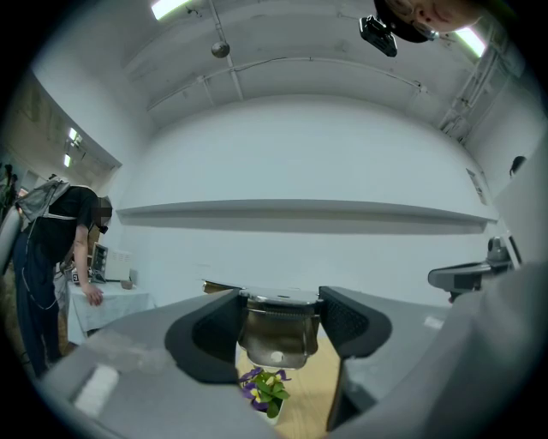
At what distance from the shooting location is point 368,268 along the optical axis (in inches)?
26.44

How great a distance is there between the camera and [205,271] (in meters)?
0.781

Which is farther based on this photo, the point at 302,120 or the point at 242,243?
the point at 302,120

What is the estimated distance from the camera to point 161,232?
936mm

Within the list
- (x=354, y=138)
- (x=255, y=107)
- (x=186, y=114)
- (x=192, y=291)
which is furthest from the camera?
(x=186, y=114)

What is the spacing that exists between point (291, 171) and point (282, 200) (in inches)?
8.29

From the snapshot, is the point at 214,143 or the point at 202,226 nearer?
the point at 202,226

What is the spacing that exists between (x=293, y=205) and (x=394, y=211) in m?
0.726

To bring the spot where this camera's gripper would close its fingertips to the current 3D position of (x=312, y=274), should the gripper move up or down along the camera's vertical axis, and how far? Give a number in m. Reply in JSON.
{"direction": "down", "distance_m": 0.261}

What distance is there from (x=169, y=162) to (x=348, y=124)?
1.794m

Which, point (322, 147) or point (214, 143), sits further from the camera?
point (214, 143)

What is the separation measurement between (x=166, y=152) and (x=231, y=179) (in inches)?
45.90

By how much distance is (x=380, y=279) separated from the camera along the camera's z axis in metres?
0.635

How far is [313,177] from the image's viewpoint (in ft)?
2.468

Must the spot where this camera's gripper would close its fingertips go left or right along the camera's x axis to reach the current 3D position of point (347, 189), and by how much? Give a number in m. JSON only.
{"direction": "right", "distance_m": 0.410}

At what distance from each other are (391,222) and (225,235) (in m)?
1.182

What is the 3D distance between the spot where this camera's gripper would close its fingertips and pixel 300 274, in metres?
0.673

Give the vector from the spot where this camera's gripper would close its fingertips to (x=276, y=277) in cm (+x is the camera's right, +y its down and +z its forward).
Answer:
(-1.1, 28.0, 61.7)

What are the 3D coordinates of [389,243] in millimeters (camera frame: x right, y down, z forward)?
(755, 155, 700)

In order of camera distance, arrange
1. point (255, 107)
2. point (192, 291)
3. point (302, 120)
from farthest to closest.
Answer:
1. point (255, 107)
2. point (302, 120)
3. point (192, 291)

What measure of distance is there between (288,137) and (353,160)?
51.6cm

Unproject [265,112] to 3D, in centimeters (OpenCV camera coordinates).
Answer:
(-12.1, -112.9, 111.4)

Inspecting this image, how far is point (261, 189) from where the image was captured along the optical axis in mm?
762

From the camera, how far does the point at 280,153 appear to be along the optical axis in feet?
2.817

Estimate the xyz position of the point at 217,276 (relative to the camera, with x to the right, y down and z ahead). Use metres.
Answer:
(-0.388, 0.363, 0.762)

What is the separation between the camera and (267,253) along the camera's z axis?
0.781 m

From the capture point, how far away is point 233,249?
81.5 cm
